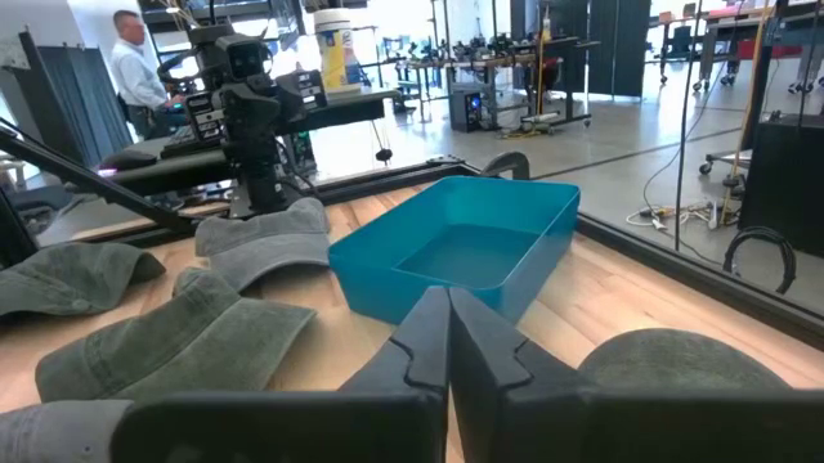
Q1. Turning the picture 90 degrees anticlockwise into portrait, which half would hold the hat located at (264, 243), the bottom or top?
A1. Bottom.

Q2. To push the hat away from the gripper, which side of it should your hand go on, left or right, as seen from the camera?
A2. Right.

